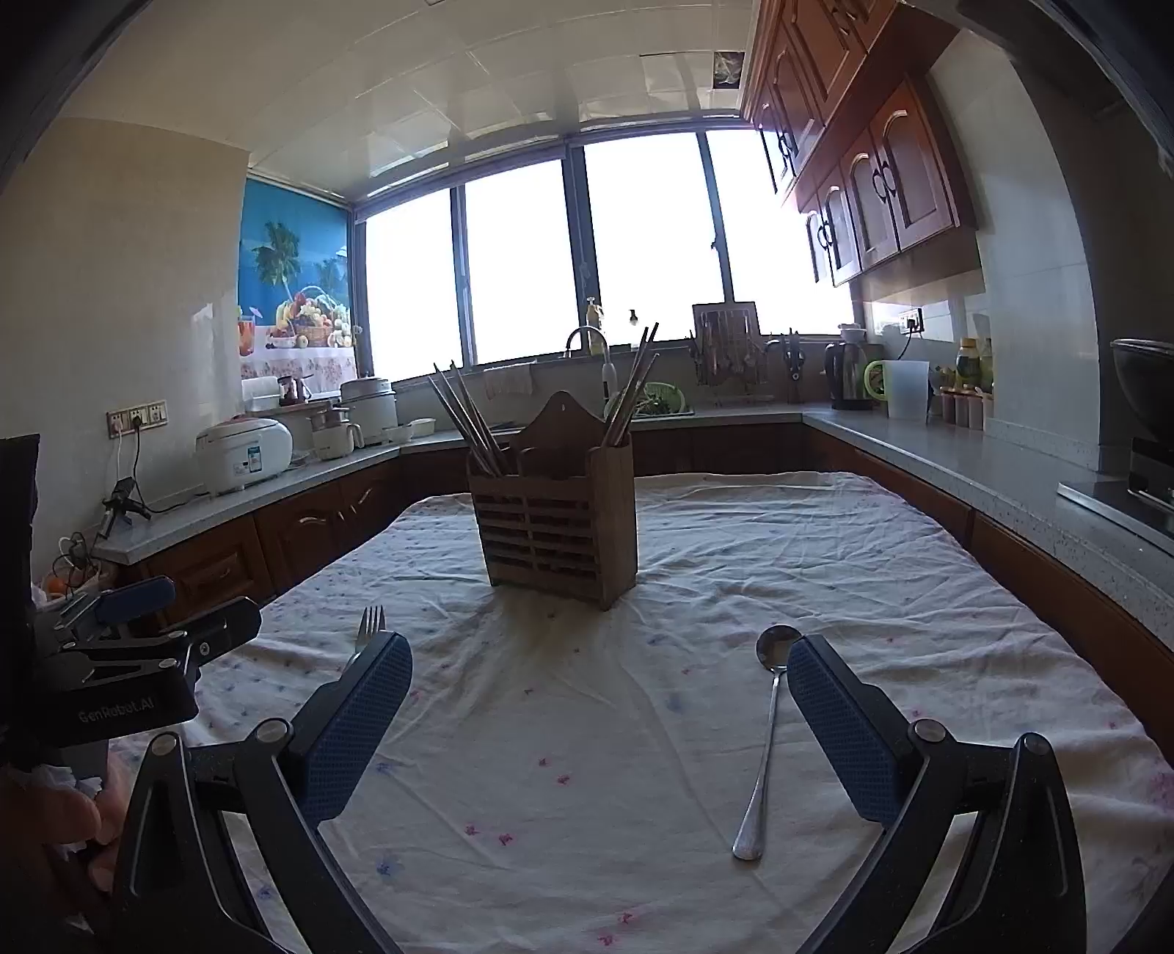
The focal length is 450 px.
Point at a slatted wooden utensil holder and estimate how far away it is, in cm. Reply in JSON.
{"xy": [556, 525], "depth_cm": 39.6}
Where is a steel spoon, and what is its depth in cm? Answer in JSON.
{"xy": [772, 647], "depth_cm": 28.2}
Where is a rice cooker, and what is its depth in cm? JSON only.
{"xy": [242, 452], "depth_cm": 109.3}
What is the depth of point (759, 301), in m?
1.910
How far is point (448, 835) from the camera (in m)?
0.169
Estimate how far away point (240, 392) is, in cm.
136.3
